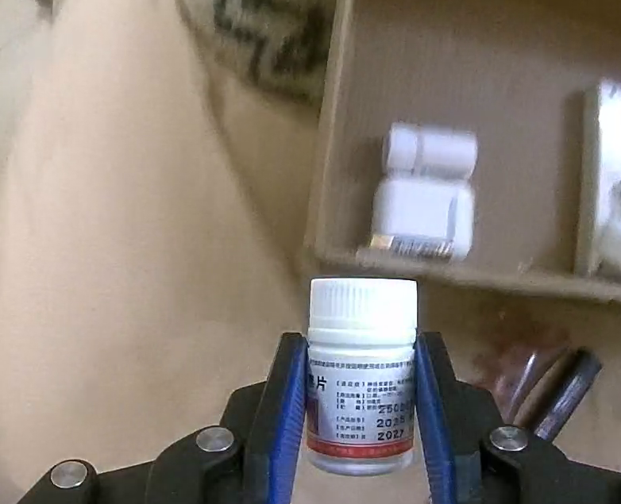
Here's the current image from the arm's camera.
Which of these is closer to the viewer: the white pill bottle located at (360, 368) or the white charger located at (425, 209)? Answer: white pill bottle
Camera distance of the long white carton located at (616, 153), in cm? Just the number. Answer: 24.6
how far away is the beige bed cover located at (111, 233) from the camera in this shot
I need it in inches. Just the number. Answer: 9.7
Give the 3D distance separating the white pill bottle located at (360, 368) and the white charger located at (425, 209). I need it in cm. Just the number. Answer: 15.3
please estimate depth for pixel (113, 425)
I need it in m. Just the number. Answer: 0.219
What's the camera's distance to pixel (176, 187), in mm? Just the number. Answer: 255
